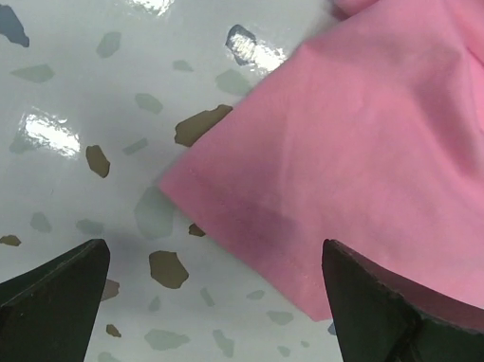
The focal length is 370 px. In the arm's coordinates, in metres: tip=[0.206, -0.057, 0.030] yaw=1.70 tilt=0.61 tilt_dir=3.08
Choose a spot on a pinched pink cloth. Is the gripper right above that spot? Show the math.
Pinched pink cloth: at (384, 143)
Spot straight below the gripper: (209, 230)
Error right in the picture ≈ 0.080 m
Error up in the picture ≈ 0.039 m
Picture right, in the arm's axes = (cos(yaw), sin(yaw)) = (cos(1.70), sin(1.70)) = (-0.129, 0.992)
Picture up, in the arm's axes = (-sin(yaw), cos(yaw)) = (-0.992, -0.129)
Move = error right × picture right + error up × picture up = 0.080 × (-0.129, 0.992) + 0.039 × (-0.992, -0.129) = (-0.049, 0.074) m
Goal = tip + move = (0.206, -0.057) + (-0.049, 0.074) = (0.157, 0.017) m
Distance to move = √((-0.049)² + 0.074²) = 0.089 m
Lined up (within 0.02 m)? 0.089 ≥ 0.02, so no
